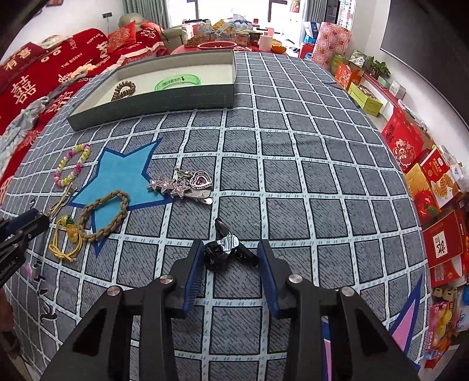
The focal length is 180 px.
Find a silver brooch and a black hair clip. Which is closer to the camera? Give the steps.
Silver brooch: at (189, 184), depth: about 15.0 cm
Black hair clip: at (227, 248), depth: about 11.8 cm
Depths: 11.8 < 15.0
Closer: black hair clip
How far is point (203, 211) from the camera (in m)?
0.143
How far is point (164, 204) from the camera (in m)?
0.146
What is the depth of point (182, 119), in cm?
20.1
